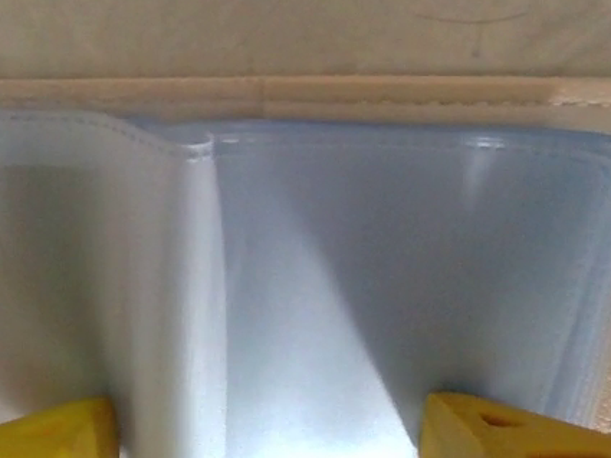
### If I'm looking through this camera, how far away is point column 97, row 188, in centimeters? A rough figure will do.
Roughly 8 centimeters.

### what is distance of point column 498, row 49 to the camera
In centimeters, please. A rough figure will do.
That's 8 centimeters.

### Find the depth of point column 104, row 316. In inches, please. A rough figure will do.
Point column 104, row 316 sits about 3 inches away.

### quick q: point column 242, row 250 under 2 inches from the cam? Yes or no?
no

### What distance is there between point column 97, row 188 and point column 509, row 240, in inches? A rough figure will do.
Close to 2 inches.

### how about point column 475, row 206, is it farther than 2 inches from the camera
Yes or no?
yes

